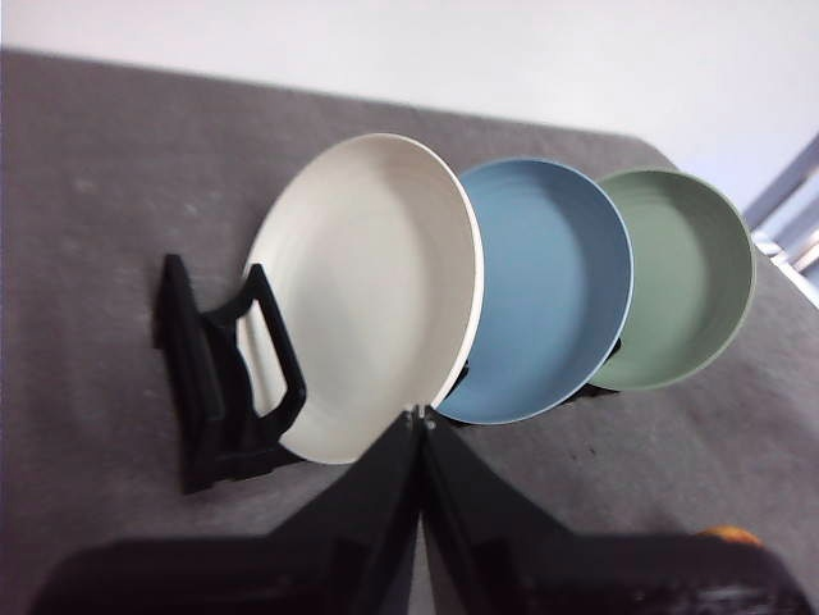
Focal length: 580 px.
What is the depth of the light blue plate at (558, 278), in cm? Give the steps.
Real span ≈ 18.5 cm
Edges: (529, 416), (553, 162)
Span in pixels = √((553 − 529)² + (416 − 162)²) = 255 px
Depth = focal length × real span ÷ span in pixels = 580 × 18.5 ÷ 255 = 42.1 cm
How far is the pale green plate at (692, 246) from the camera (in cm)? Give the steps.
Real span ≈ 17.7 cm
Edges: (671, 381), (679, 173)
Span in pixels = √((679 − 671)² + (381 − 173)²) = 208 px
Depth = focal length × real span ÷ span in pixels = 580 × 17.7 ÷ 208 = 49.4 cm
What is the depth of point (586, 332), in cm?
39.1
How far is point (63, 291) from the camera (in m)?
0.402
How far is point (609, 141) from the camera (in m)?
1.034
